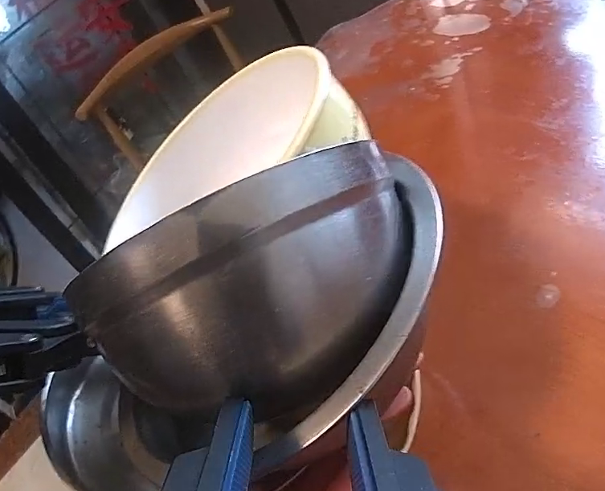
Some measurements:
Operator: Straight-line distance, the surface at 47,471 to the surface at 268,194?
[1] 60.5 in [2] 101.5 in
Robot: 1
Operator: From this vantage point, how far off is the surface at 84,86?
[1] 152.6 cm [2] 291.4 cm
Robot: 1
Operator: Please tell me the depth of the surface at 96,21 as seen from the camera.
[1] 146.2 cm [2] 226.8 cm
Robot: 1
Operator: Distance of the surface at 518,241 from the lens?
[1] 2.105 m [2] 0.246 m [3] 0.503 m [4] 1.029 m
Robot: 2
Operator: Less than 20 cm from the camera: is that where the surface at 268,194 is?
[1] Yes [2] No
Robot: 1
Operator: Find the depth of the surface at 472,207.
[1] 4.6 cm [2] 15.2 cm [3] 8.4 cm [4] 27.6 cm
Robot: 4
